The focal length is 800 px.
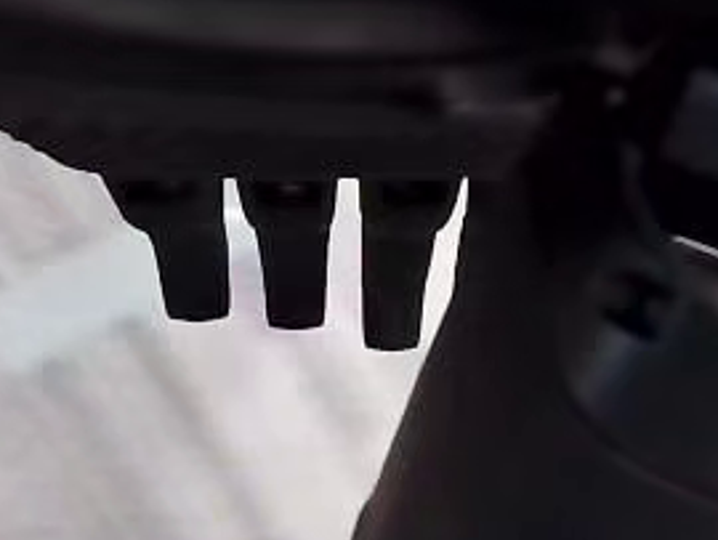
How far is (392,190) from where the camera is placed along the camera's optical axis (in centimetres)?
11.2

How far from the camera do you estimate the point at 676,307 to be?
62 millimetres

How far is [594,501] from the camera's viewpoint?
0.226 ft

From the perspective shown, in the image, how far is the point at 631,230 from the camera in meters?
0.062

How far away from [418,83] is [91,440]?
58.6 cm

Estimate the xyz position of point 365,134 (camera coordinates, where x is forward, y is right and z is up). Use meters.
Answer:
(0.071, 0.001, 0.012)

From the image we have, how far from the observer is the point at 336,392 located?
0.707 meters

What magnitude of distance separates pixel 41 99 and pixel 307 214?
0.065 metres

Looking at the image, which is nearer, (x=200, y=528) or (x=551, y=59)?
(x=551, y=59)

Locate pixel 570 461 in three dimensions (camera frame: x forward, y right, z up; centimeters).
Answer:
(6.9, 1.9, -1.7)

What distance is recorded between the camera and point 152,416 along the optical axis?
0.620 m

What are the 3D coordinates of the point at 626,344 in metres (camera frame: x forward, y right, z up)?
(0.065, 0.022, -0.006)

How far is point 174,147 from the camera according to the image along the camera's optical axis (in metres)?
0.075

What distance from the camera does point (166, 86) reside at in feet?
0.209

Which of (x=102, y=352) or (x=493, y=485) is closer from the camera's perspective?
(x=493, y=485)

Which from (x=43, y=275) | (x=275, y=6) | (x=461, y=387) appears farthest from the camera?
(x=43, y=275)

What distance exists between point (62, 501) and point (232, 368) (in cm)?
16.6

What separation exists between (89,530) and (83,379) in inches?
4.41

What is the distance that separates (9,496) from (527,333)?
0.574 m

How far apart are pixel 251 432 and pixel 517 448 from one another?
60.7 centimetres

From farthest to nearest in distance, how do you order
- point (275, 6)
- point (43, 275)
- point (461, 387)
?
1. point (43, 275)
2. point (461, 387)
3. point (275, 6)

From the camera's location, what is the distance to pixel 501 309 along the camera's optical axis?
0.239ft

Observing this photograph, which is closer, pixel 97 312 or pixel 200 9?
pixel 200 9
